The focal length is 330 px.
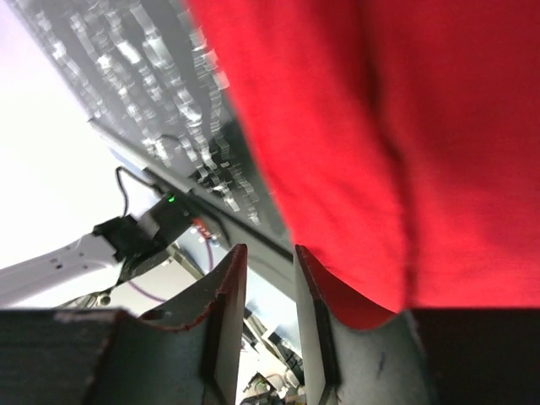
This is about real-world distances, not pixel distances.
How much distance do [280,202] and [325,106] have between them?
0.115m

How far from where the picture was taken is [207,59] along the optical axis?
0.214 m

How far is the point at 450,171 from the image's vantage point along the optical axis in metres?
0.139

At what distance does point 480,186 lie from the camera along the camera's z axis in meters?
0.134

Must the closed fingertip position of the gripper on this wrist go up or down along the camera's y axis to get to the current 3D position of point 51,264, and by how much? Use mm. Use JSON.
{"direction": "down", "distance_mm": 47}

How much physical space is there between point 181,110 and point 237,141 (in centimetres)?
7.4

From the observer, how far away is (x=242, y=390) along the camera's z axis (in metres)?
1.053

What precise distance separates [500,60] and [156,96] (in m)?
0.291

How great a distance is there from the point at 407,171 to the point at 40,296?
1.263 feet

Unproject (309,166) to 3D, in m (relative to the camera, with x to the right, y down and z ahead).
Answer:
(0.023, -0.025, 0.210)

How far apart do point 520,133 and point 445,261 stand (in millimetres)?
84

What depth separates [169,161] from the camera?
0.440 m

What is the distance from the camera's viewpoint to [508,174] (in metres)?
0.123

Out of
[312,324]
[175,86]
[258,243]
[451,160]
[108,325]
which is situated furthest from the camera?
[258,243]

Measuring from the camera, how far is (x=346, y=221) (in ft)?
0.721

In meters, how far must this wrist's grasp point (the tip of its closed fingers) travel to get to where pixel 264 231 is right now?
0.220

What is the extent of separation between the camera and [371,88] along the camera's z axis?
0.461 feet

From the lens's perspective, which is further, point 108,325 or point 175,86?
point 175,86

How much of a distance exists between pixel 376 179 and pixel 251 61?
94mm

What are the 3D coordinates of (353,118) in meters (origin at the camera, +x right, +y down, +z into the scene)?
(0.039, -0.042, 0.160)

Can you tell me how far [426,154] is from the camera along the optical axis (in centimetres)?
14.2

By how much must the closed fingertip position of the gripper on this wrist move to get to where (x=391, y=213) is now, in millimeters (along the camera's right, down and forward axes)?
(67, -15, 33)

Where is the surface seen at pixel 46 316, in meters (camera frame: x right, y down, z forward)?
(-0.024, 0.012, 0.034)

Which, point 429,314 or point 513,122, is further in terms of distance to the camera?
point 513,122

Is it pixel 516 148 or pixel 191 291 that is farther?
pixel 516 148

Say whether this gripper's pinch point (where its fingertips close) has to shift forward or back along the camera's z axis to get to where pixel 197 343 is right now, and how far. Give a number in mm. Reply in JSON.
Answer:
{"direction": "back", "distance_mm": 97}

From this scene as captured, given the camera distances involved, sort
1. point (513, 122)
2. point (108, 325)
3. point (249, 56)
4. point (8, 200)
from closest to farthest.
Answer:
point (108, 325) → point (513, 122) → point (249, 56) → point (8, 200)
